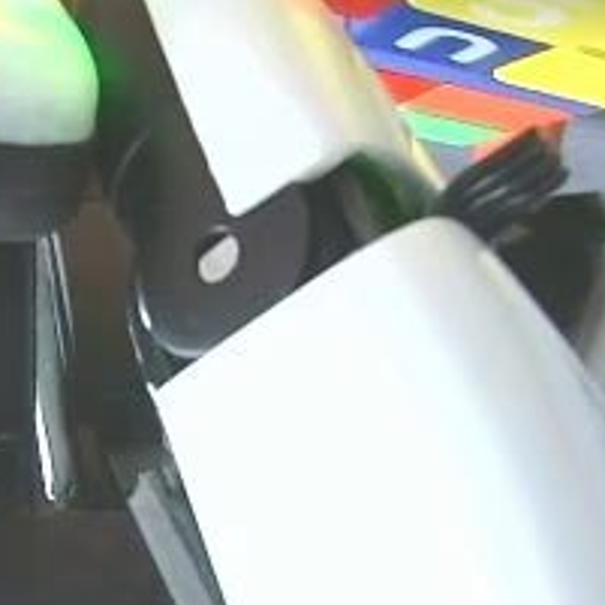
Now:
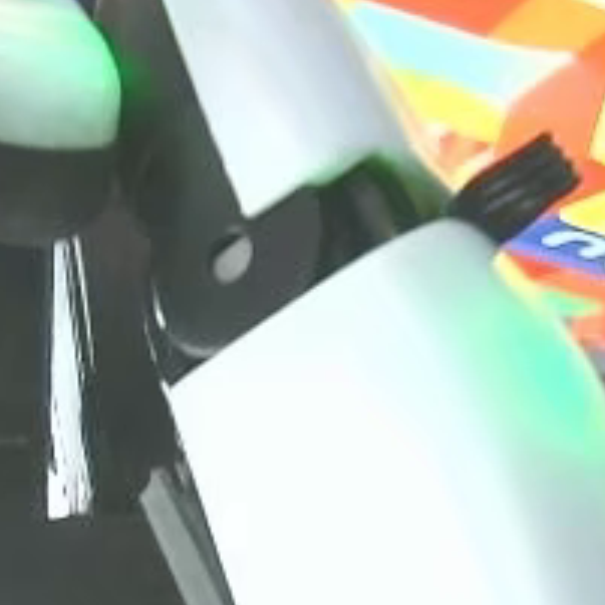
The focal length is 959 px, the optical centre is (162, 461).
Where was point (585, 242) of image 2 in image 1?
[461, 40]
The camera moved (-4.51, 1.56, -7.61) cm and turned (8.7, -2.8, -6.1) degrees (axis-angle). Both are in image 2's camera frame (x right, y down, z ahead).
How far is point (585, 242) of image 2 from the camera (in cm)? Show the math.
Same point in image 1: (461, 40)
Lens distortion: too large to triangulate
Depth ≈ 25.5 cm
